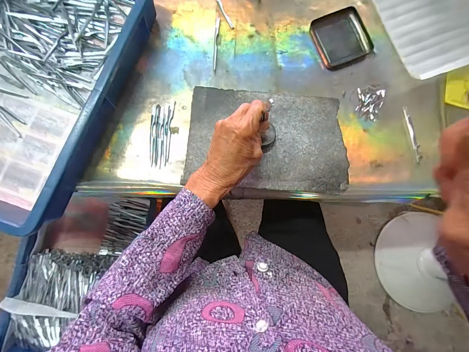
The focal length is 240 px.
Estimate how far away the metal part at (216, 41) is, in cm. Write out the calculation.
Edge pixels: (218, 17), (213, 72)
Actual span ≈ 10.1 cm
Apparent span = √((218 − 213)² + (72 − 17)²) = 55 px
Depth = focal length × actual span / apparent span = 240 × 10.1 / 55 = 44.1 cm
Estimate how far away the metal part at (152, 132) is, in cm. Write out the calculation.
Edge pixels: (154, 105), (150, 166)
Actual span ≈ 10.4 cm
Apparent span = √((154 − 150)² + (166 − 105)²) = 61 px
Depth = focal length × actual span / apparent span = 240 × 10.4 / 61 = 40.9 cm
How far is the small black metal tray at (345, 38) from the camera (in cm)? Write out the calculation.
Edge pixels: (330, 13), (352, 64)
Actual span ≈ 10.5 cm
Apparent span = √((352 − 330)² + (64 − 13)²) = 56 px
Depth = focal length × actual span / apparent span = 240 × 10.5 / 56 = 45.0 cm
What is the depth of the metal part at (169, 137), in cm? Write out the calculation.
Edge pixels: (174, 102), (166, 163)
Actual span ≈ 10.6 cm
Apparent span = √((174 − 166)² + (163 − 102)²) = 62 px
Depth = focal length × actual span / apparent span = 240 × 10.6 / 62 = 41.0 cm
